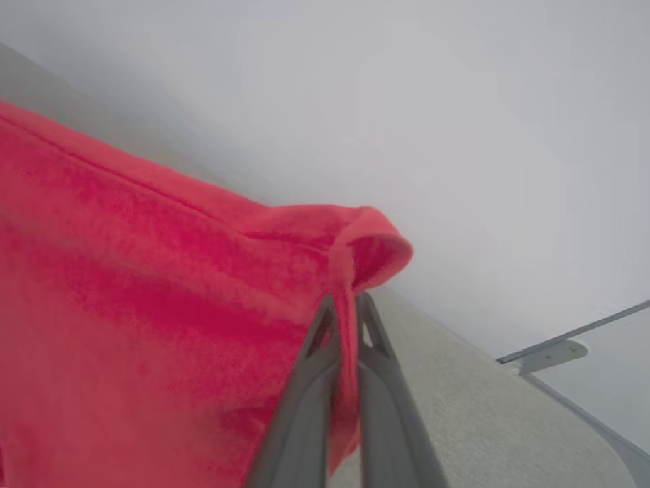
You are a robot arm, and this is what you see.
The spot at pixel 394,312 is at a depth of 388 mm.
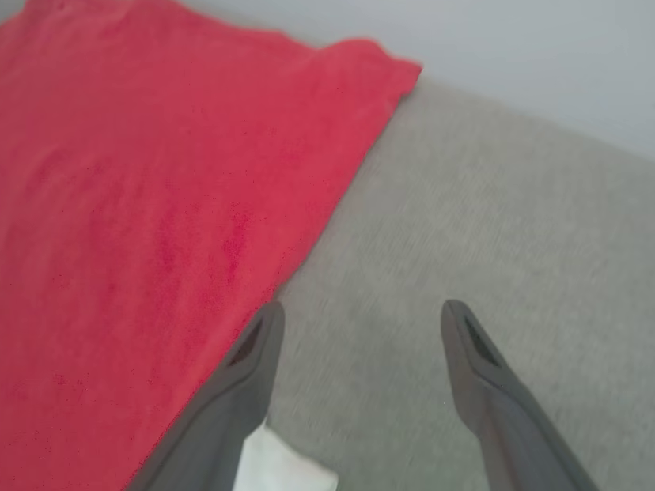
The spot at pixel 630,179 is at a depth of 259 mm.
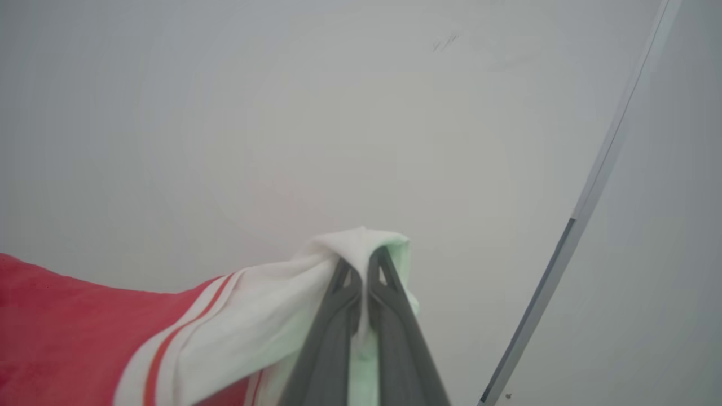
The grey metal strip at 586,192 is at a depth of 411 mm.
